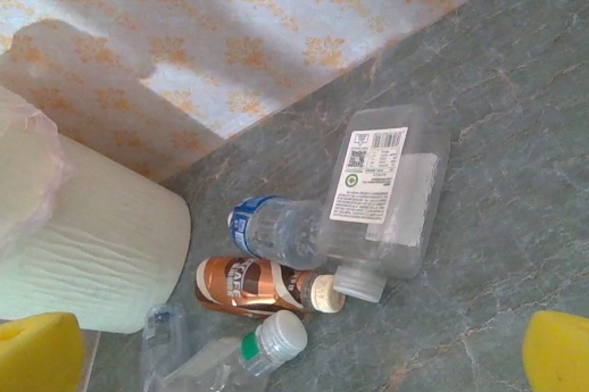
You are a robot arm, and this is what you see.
<question>How much reach is still needed along the approach axis to get level with the flat bottle seen at (383, 185)? (Unit: mm) Digits only.</question>
<answer>246</answer>
<question>If the end effector should aim straight at the green-ringed bottle seen at (231, 375), what in-plane move is needed? (Unit: mm) Digits only. Use signs: + is left and down.</question>
<answer>[+62, +263]</answer>
<question>How far from the tips of my gripper is the brown bottle seen at (246, 284)? (Unit: mm) Digits only.</question>
<answer>342</answer>
<question>Which way should I jog the tool to line it up with the blue bottle seen at (274, 231), left or right?</question>
<answer>left</answer>
<question>find the forward offset of the blue bottle seen at (274, 231) from the fingertips along the approach axis
(Unit: mm) Digits only.</question>
<answer>264</answer>
<question>Moving forward 80 millimetres along where it's aimed, does the hand stay short of the green-ringed bottle seen at (231, 375)? Write 1 for yes and 0 for no.</question>
<answer>1</answer>
